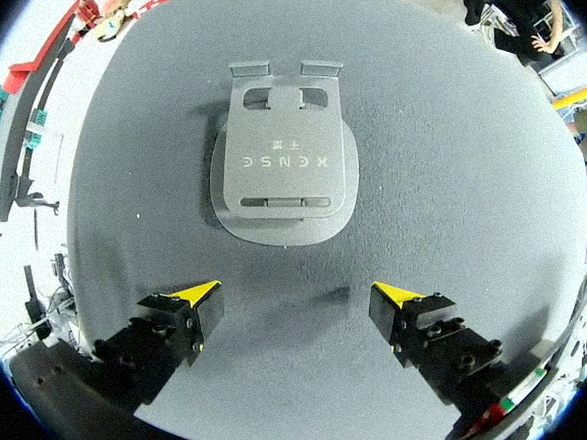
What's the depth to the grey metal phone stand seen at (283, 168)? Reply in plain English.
The z-distance from the camera to the grey metal phone stand seen at (283, 168) is 98 millimetres.
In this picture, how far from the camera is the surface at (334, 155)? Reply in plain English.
The range from the camera to the surface at (334, 155) is 99 millimetres.
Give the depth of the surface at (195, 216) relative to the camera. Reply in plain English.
The image puts the surface at (195, 216) at a depth of 116 millimetres.
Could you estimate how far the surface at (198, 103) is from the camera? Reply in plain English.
In this image, the depth of the surface at (198, 103) is roughly 114 millimetres.
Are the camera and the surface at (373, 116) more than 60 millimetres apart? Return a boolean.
true
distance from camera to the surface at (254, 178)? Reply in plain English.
From the lens, the surface at (254, 178) is about 98 millimetres away.
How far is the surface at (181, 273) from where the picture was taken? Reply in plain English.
The estimated depth of the surface at (181, 273) from the camera is 116 millimetres.
